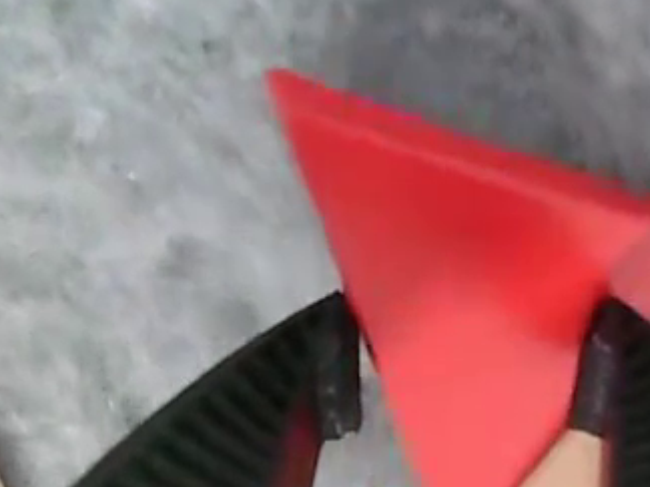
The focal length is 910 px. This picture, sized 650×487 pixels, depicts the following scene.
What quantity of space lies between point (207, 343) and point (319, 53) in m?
0.052

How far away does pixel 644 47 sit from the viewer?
11.0cm

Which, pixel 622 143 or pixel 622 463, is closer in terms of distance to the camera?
pixel 622 463

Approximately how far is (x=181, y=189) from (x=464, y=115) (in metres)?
0.042

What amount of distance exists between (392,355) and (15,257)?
0.060 metres

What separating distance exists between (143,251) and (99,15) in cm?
3.6

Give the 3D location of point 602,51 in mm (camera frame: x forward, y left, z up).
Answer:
(111, -35, 24)

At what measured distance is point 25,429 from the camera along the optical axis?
16.0 centimetres

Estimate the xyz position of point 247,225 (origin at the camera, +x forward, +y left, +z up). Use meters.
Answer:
(0.133, 0.011, 0.003)

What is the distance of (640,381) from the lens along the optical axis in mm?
105

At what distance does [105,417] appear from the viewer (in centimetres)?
15.6

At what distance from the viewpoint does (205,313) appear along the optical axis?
14.3 cm

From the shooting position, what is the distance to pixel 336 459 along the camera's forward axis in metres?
0.154

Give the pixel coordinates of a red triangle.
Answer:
[462,237]

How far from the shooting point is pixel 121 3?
4.68 inches

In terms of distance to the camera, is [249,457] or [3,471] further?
[3,471]

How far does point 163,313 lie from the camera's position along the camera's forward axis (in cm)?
14.4

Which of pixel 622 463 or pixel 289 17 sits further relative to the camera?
pixel 289 17
